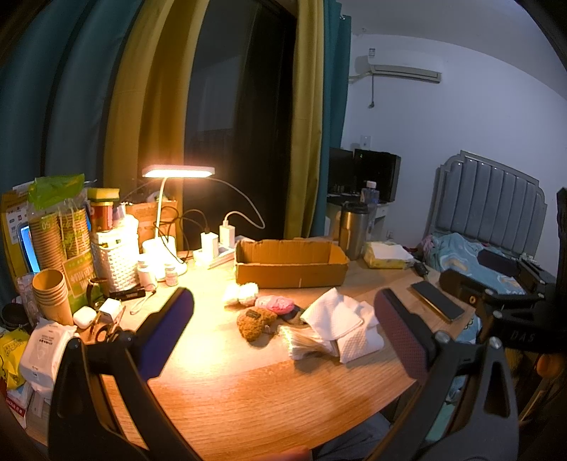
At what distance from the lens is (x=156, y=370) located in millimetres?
64

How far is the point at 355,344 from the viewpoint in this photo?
0.296 metres

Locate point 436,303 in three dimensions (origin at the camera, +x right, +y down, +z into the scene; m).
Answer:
(0.370, 0.177, 0.400)

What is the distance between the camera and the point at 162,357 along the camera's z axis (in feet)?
0.229

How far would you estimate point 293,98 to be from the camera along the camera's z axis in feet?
3.334

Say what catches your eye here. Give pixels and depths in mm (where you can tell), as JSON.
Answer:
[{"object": "white basket", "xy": [114, 261], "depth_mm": 345}, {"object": "lit desk lamp", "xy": [178, 172], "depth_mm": 364}, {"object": "open cardboard box", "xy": [290, 264]}, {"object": "brown fuzzy toy", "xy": [254, 321], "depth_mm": 342}]

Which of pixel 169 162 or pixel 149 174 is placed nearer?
pixel 149 174

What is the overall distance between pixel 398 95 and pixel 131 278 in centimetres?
256.5

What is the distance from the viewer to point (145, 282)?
0.398 m

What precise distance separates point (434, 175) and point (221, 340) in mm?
2306

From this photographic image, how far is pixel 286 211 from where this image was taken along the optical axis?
1204 mm

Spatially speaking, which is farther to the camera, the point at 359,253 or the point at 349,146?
the point at 349,146

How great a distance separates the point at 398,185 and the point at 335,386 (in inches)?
86.25

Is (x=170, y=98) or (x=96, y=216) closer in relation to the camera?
(x=96, y=216)

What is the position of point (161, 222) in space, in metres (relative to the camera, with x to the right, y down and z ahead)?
(-0.316, -0.018, 0.508)

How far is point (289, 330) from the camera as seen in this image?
12.78 inches

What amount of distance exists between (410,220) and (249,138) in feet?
5.983

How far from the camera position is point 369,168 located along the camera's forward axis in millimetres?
1874
